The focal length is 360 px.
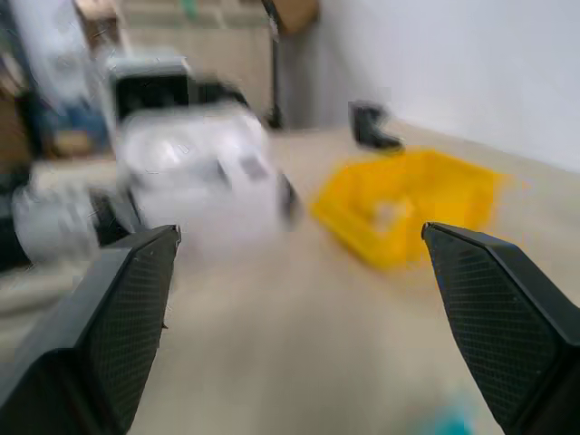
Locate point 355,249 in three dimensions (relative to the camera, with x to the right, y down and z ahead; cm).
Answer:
(7.7, 3.6, 38.1)

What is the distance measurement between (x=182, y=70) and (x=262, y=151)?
3.69 inches

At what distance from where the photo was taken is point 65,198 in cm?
24.9

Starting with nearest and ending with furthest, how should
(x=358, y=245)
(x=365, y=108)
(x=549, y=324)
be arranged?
(x=549, y=324)
(x=358, y=245)
(x=365, y=108)

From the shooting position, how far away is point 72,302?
0.061m

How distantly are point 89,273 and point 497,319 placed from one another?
0.080 m

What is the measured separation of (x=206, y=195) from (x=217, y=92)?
11.7cm

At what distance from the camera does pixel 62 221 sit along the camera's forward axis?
0.242 meters

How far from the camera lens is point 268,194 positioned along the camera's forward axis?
0.457 ft

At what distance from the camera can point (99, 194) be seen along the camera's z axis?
247 mm

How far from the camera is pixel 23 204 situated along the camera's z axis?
9.61 inches

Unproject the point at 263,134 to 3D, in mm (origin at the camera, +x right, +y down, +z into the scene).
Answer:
(-8, -33, 143)

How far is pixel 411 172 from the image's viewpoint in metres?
0.481

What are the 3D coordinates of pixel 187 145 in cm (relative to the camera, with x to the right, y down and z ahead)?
(-3.6, -2.6, 13.3)

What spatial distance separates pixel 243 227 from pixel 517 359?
98mm

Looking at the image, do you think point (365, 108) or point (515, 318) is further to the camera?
point (365, 108)

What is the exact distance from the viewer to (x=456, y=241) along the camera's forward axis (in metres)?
0.086

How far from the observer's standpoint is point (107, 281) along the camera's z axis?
0.065 meters

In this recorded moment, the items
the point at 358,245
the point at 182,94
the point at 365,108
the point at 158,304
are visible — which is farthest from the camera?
the point at 365,108

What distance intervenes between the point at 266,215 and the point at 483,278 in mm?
85

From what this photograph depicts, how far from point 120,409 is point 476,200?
403 mm

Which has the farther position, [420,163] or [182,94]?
[420,163]

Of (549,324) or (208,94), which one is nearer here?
(549,324)
